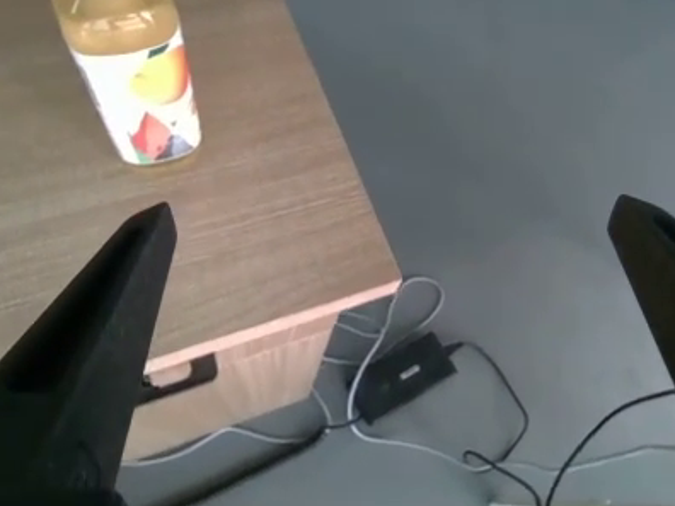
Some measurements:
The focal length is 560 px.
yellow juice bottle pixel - 130,70
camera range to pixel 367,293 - 390 millimetres
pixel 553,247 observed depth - 1284 millimetres
